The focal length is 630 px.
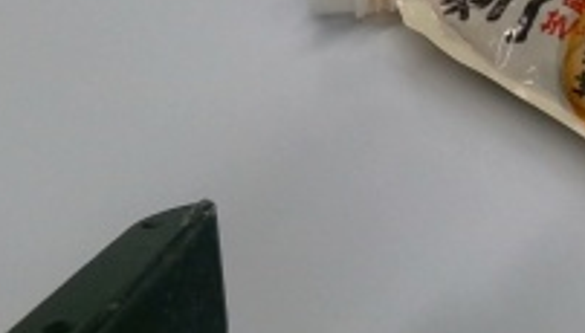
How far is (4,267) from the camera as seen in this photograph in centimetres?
18.4

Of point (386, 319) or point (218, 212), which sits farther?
point (218, 212)

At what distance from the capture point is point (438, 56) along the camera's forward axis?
0.189m

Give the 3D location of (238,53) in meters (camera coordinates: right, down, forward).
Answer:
(-0.016, -0.036, 0.210)

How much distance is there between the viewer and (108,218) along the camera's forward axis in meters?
0.185

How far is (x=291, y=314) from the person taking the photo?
154mm

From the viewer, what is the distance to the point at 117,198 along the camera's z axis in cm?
18.8

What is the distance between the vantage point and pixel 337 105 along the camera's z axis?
0.616 feet

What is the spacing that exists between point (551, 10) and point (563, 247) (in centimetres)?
6.8

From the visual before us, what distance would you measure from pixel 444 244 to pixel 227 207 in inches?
2.37

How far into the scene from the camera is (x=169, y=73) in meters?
0.212

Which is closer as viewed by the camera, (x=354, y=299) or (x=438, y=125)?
(x=354, y=299)

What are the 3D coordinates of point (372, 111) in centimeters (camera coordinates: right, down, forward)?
(2.4, -1.6, 18.3)

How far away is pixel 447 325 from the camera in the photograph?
14.1 cm

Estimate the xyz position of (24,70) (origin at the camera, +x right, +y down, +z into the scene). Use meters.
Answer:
(-0.086, -0.031, 0.229)

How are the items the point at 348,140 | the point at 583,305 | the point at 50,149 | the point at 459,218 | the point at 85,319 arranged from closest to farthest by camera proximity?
the point at 85,319 → the point at 583,305 → the point at 459,218 → the point at 348,140 → the point at 50,149

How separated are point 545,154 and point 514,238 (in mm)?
27

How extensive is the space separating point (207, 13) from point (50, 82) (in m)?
0.055

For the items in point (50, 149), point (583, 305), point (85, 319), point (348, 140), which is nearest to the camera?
point (85, 319)

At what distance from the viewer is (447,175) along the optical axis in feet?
0.540

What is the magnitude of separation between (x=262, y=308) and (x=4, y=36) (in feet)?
0.484

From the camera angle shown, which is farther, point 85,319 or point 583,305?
point 583,305

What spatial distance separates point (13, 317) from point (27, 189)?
0.131 ft
